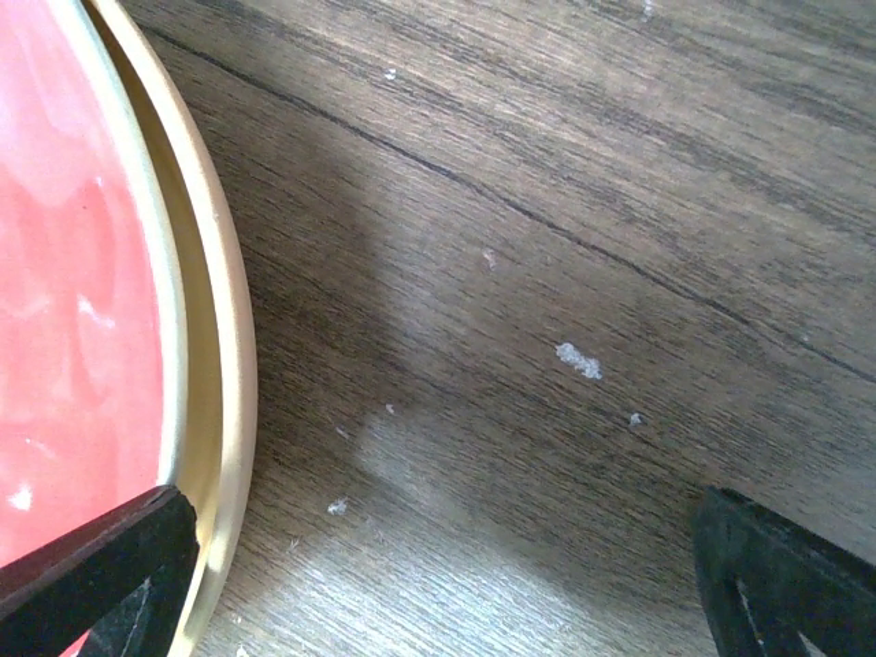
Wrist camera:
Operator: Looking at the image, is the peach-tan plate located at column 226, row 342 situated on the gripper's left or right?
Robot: Left
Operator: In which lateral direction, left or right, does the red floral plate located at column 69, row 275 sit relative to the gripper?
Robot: Left
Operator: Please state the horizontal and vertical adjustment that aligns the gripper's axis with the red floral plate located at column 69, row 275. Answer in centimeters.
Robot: Left: 8.3 cm, up: 3.2 cm
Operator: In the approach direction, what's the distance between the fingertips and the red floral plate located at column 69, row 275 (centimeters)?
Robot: 3.9 cm
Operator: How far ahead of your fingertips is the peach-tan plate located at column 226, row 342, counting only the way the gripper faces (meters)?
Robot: 0.006 m
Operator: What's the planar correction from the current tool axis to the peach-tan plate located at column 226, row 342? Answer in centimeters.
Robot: Left: 3.6 cm, up: 3.2 cm
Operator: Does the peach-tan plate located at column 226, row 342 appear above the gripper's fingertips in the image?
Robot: Yes
